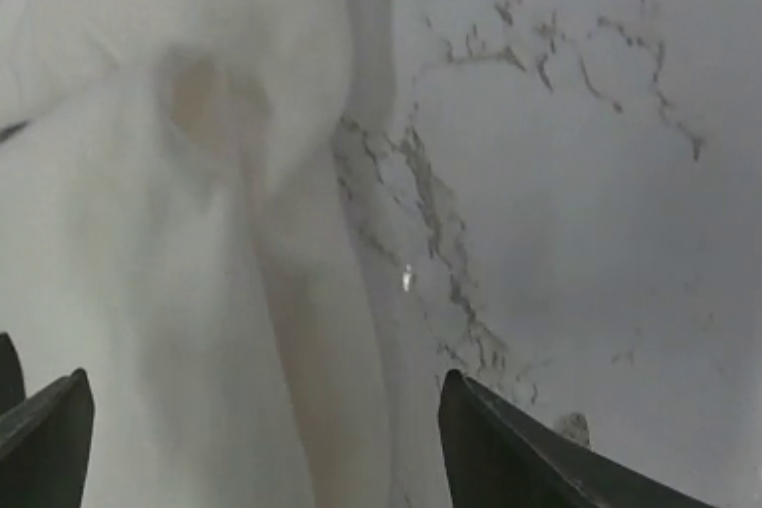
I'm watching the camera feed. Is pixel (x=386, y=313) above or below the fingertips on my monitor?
above
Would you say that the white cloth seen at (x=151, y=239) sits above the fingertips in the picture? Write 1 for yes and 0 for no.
1
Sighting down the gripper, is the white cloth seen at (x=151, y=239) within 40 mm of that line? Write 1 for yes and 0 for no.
1
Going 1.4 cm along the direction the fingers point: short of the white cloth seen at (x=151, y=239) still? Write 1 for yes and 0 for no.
1
